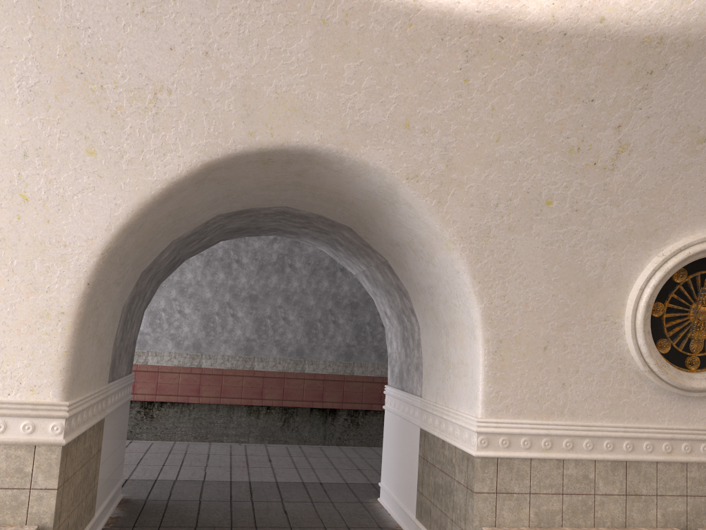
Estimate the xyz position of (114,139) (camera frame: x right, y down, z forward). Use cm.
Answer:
(-137, -72, 352)

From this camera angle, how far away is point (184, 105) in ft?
11.4

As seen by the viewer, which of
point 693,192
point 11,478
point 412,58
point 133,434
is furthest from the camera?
point 133,434

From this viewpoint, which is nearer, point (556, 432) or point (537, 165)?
point (537, 165)

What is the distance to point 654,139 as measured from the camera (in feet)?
12.8

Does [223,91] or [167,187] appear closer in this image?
[223,91]

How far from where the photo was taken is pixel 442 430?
16.1ft

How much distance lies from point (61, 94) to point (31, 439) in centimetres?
205

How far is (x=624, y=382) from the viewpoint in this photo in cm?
448

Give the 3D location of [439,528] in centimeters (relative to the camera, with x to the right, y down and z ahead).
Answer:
(68, 207, 480)

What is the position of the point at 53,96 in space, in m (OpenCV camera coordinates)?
(-1.65, -0.92, 3.36)

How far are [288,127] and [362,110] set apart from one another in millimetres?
446

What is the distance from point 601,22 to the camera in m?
3.35

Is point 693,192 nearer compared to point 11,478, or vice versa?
point 11,478

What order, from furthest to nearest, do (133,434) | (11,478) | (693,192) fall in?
(133,434) → (693,192) → (11,478)

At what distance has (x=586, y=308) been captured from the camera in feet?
14.3

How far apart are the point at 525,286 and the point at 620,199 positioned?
852 millimetres

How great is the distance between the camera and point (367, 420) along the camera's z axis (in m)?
12.4

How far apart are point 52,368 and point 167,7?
2.24 metres

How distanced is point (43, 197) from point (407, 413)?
148 inches

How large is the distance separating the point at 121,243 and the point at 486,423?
2727 millimetres

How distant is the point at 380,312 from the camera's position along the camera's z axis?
687cm

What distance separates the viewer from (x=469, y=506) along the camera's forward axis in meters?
4.26
